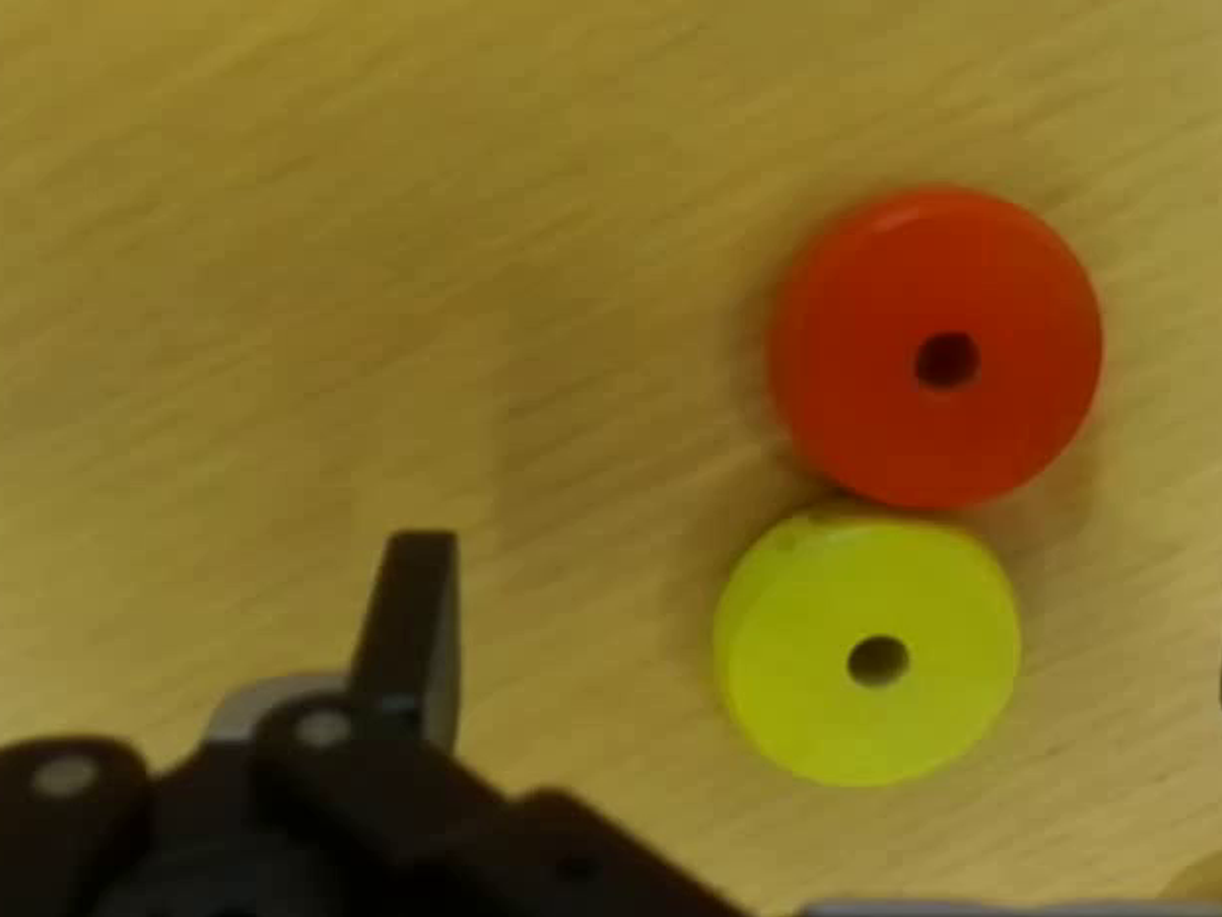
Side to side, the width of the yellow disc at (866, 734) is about 1.5 inches.
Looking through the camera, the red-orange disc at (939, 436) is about 6.4 inches away.
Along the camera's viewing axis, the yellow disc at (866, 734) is 6.9 inches out.
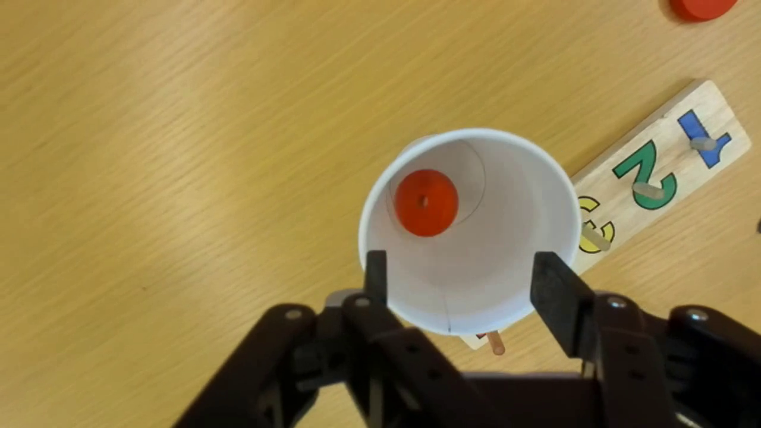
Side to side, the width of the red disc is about 1.5 inches.
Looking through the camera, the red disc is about 9.8 inches away.
